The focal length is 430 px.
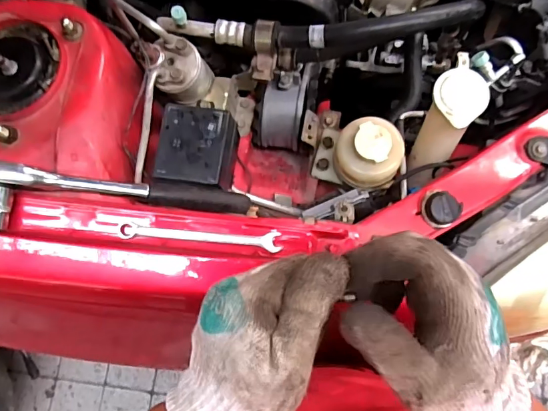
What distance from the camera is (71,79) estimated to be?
43.3 cm

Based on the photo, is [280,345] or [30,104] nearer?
[280,345]

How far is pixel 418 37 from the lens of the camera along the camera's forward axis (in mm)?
592

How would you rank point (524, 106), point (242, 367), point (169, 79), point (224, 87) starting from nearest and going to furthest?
point (242, 367), point (169, 79), point (224, 87), point (524, 106)

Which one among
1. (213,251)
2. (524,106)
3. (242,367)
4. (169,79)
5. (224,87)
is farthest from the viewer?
(524,106)

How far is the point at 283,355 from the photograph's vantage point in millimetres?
231

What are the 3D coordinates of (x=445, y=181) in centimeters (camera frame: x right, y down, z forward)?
(18.6, -2.6, 46.6)

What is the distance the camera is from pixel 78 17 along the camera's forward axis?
1.454 ft

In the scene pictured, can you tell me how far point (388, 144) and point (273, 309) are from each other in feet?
0.970

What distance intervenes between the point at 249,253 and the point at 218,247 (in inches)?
1.22

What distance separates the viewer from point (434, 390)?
23.6 centimetres

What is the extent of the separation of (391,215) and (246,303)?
0.264 meters

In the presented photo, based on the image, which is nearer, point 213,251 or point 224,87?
point 213,251

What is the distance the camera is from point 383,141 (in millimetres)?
475

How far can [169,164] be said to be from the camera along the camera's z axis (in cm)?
44.7

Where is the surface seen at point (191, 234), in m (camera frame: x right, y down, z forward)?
(-0.079, 0.028, 0.413)

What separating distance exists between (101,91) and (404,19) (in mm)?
331

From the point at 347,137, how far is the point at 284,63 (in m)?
0.132

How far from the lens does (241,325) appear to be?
23.5 centimetres

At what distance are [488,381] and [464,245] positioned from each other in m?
0.232

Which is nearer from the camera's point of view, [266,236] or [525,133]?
[266,236]

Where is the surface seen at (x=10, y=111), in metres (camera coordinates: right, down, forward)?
(-0.262, -0.094, 0.429)

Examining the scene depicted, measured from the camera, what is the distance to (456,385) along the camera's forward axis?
0.770 ft
